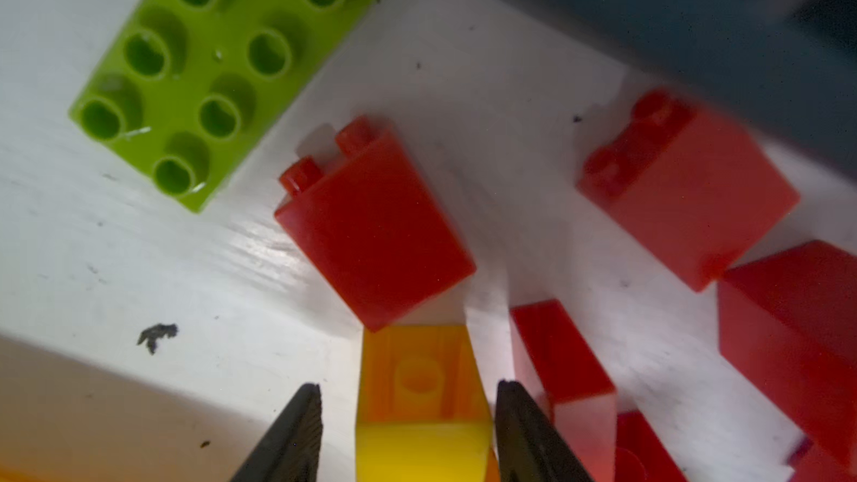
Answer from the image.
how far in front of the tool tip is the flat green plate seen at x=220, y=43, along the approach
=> The gripper's remaining advance to be level with the flat green plate seen at x=220, y=43 is 1.7cm.
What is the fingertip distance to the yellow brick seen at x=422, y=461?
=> The yellow brick seen at x=422, y=461 lies roughly 1.5cm from the fingertips.
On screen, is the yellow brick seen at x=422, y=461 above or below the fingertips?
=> In the photo, the yellow brick seen at x=422, y=461 is below the fingertips.
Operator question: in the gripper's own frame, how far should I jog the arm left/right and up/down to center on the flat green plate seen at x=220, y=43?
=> The in-plane displacement from the gripper axis to the flat green plate seen at x=220, y=43 amounts to 3.9cm left and 8.0cm up.
